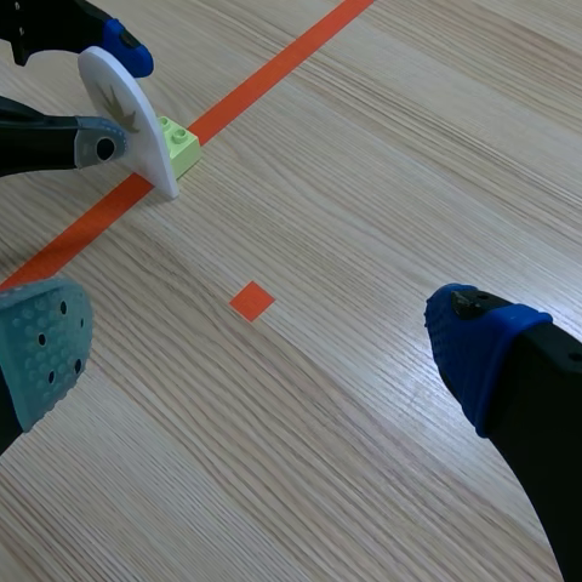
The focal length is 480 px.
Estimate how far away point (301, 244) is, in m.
0.304
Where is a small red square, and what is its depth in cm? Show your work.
Position in the image: (251, 302)
Opposite edges: (240, 312), (262, 290)
Size in pixels = sqrt((262 - 240)^2 + (312 - 290)^2) = 31 px
Actual size ≈ 1.9 cm
Depth = focal length * actual size / size in pixels = 480 * 1.9 / 31 = 29.4 cm
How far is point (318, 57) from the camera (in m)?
0.375
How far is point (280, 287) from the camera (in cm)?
29.1
